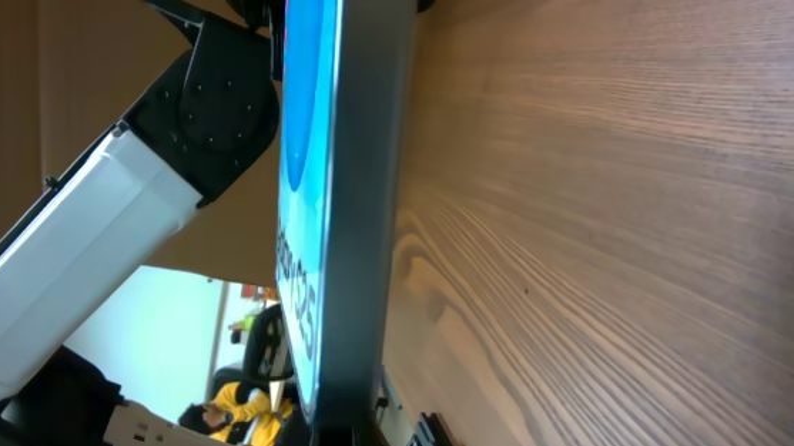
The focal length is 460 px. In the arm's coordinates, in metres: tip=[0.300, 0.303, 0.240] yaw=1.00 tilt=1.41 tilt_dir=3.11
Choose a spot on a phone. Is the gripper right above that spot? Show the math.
Phone: at (359, 185)
Going straight down, the gripper lands: right of the picture
Offset right in the picture ≈ 0.061 m, ignoring height (the point only appears left of the landing spot because of the viewpoint)
Offset up in the picture ≈ 0.009 m
Picture right, in the arm's axes = (cos(yaw), sin(yaw)) = (cos(1.00), sin(1.00)) = (0.540, 0.841)
Picture up, in the arm's axes = (-sin(yaw), cos(yaw)) = (-0.841, 0.540)
Move = offset right · picture right + offset up · picture up = 0.061 · (0.540, 0.841) + 0.009 · (-0.841, 0.540) = (0.025, 0.056) m
Target = tip + move = (0.300, 0.303) + (0.025, 0.056) = (0.325, 0.359) m
Length of the move = √(0.025² + 0.056²) = 0.061 m
Lined up (within 0.02 m)? 0.061 ≥ 0.02, so no
